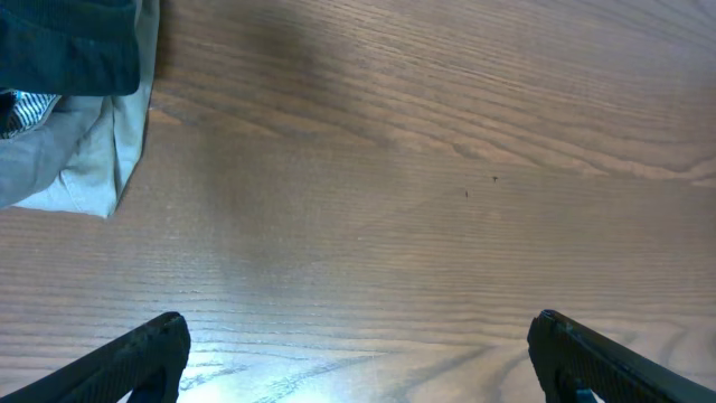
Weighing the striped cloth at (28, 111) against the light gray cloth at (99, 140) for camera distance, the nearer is the striped cloth.
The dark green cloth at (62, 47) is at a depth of 7.2 inches.
